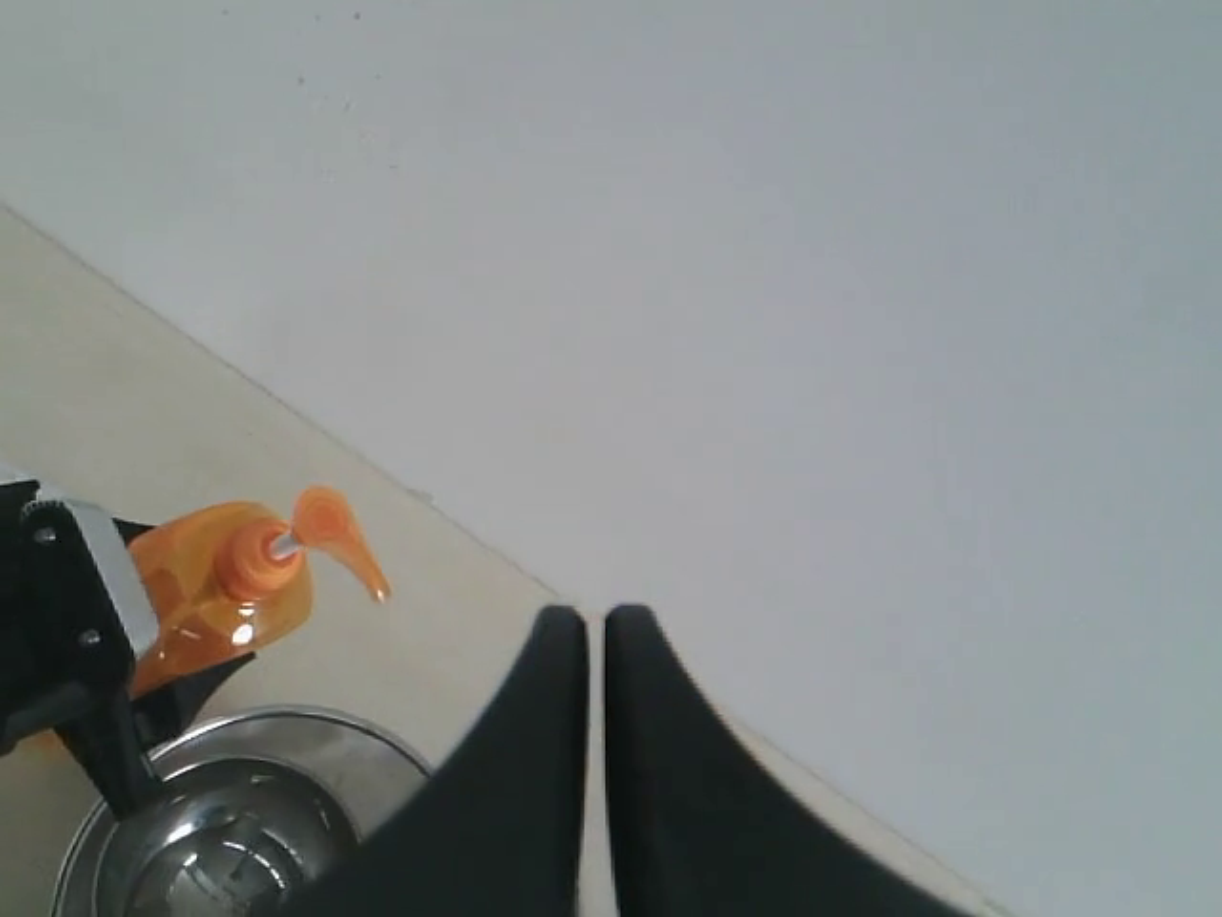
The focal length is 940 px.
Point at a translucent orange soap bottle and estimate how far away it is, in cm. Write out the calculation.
Location: (222, 568)
Edges: (209, 506), (263, 645)
Size in pixels = √((263 − 209)² + (645 − 506)²) = 149 px
Real size ≈ 7.4 cm
Distance = focal length × real size ÷ size in pixels = 940 × 7.4 ÷ 149 = 46.7 cm
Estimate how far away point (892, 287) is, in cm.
57.6
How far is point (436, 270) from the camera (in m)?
0.71
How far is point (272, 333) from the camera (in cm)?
81.2
